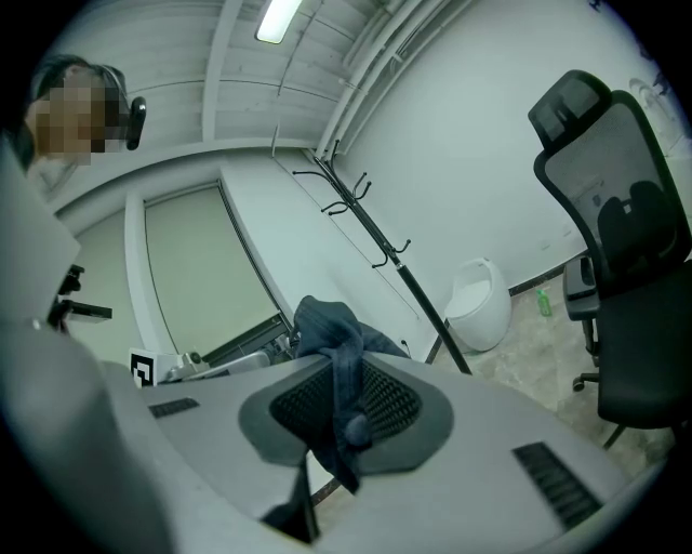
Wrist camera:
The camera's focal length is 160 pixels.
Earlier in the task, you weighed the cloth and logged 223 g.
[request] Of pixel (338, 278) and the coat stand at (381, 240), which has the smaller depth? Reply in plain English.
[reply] Between the coat stand at (381, 240) and pixel (338, 278), the nearer to the camera turns out to be the coat stand at (381, 240).
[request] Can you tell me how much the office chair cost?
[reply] I can't tell the chair's price from this picture.
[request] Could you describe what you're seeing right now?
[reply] I see a tilted fisheye view of a white-walled room with a dark cloth near the gripper, a black coat stand, a black mesh office chair, a white rounded bin-like object, a green bottle on the floor, and a person wearing headgear at the left with a blurred-out face.
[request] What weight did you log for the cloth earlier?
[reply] 223 g
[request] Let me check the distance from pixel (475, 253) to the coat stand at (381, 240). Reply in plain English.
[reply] A string stretched from pixel (475, 253) to the coat stand at (381, 240) would measure 136cm.
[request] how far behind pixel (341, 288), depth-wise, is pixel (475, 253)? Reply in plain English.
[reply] Along the depth axis, pixel (475, 253) lies beyond pixel (341, 288) by 20cm.
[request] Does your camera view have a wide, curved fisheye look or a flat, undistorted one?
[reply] Wide, curved fisheye look
